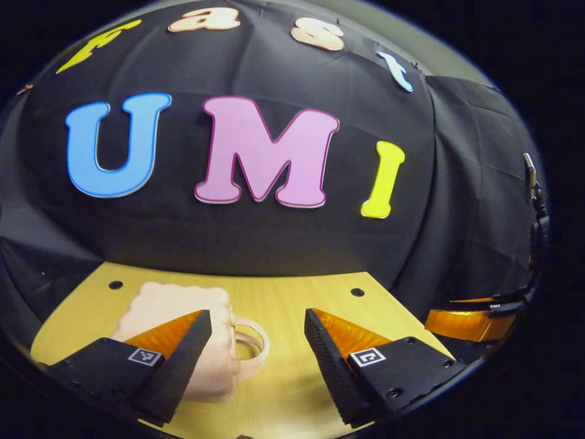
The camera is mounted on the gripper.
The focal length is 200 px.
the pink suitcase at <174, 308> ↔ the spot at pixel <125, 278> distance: 39.2 centimeters
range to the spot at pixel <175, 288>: 33.0 centimeters
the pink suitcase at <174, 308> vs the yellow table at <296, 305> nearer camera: the pink suitcase
